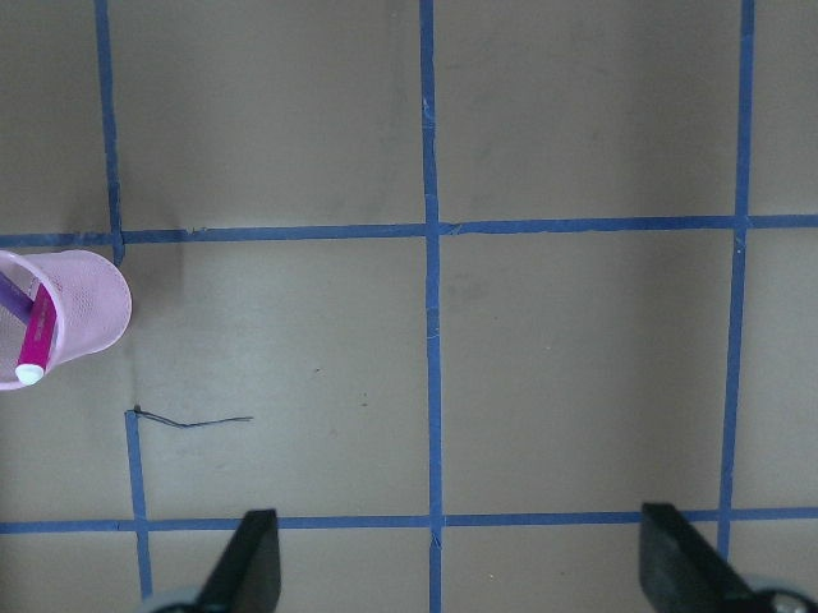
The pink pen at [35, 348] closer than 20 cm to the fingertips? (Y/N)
N
